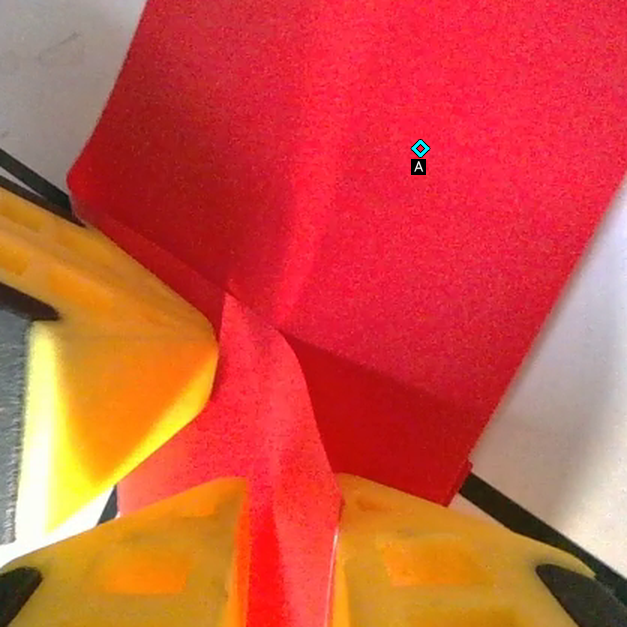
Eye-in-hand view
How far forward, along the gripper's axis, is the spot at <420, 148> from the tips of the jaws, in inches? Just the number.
1.0
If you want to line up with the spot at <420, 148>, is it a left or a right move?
right
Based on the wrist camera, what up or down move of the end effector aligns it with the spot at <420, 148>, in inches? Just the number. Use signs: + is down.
-2.0
